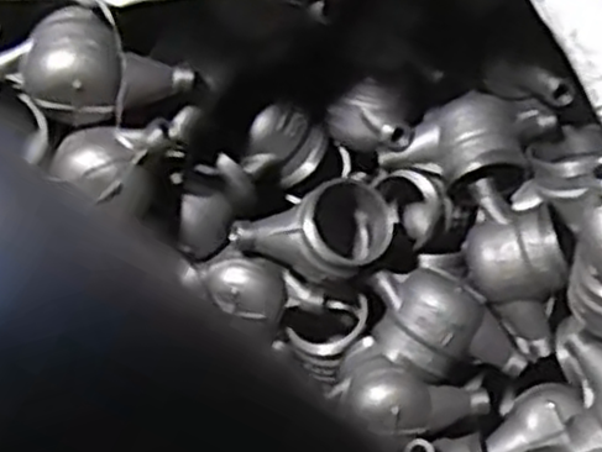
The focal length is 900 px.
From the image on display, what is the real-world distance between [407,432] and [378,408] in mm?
34

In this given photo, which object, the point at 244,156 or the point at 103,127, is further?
the point at 244,156

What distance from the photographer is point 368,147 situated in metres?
0.84

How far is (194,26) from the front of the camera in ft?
2.31

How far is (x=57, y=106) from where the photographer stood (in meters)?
0.70

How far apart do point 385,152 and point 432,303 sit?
0.15 metres

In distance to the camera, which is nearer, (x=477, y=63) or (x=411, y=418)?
(x=411, y=418)

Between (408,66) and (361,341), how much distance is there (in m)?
0.25

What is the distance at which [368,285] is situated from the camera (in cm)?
79.3

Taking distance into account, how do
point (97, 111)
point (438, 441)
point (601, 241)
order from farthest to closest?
1. point (438, 441)
2. point (97, 111)
3. point (601, 241)

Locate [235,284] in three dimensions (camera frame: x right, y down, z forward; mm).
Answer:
(-56, 51, 779)

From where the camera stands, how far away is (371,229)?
805 millimetres

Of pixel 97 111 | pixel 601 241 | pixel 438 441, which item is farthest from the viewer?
pixel 438 441

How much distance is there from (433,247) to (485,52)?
18.9 cm

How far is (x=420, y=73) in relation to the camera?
2.722 ft

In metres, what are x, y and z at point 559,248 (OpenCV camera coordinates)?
(0.211, 0.019, 0.735)

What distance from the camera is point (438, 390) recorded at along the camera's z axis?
77.7 centimetres

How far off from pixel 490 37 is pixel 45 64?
1.319ft

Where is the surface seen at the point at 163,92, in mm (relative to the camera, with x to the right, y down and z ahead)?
(-108, -106, 718)

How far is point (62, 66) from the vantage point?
2.212ft

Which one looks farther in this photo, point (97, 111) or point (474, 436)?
point (474, 436)

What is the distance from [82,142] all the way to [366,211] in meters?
0.26

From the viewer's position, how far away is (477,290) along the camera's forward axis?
77.7 centimetres
